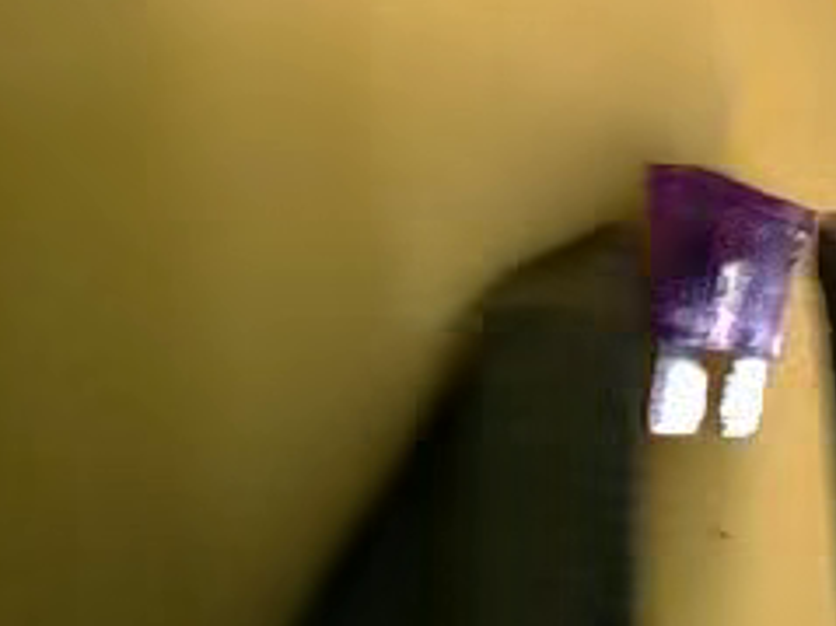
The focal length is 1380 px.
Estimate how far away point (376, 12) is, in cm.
7.8
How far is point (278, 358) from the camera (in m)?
0.070
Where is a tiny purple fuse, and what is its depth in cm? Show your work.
Pixel: (725, 264)
Edges: (731, 176), (731, 435)
Size in the image = 435 − 176 = 259 px
Physical size ≈ 1.9 cm
Depth = focal length × physical size ÷ size in the image = 1380 × 1.9 ÷ 259 = 10.1 cm
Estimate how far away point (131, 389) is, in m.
0.063
